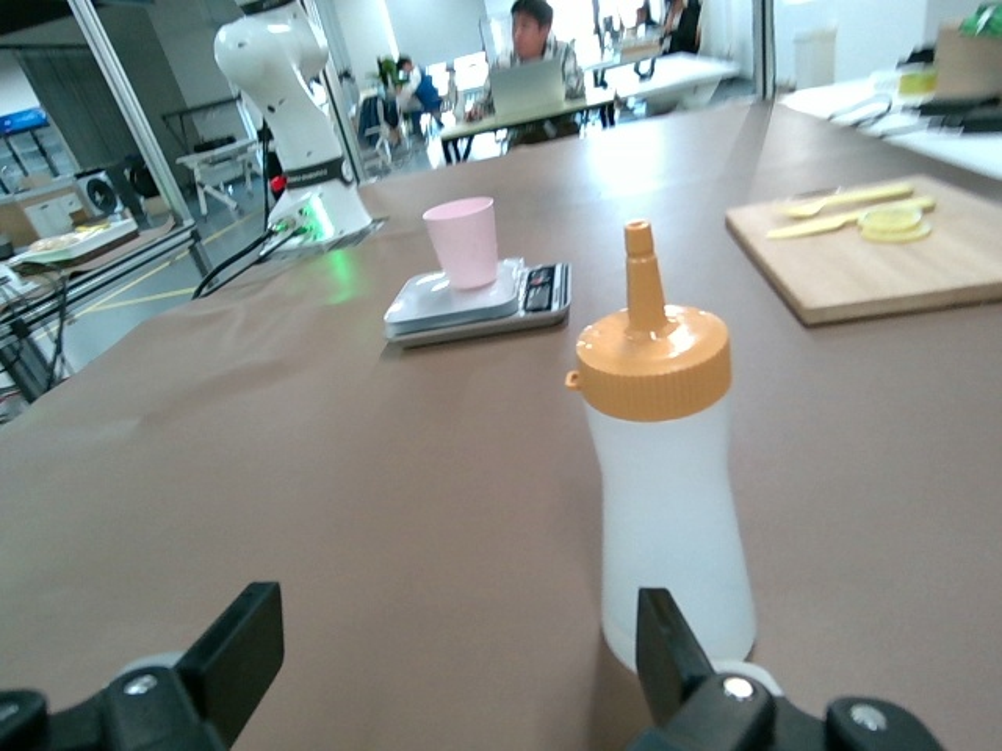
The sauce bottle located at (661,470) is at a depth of 21 centimeters.
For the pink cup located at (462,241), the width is 6 centimeters.
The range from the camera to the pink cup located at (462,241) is 63 centimeters.
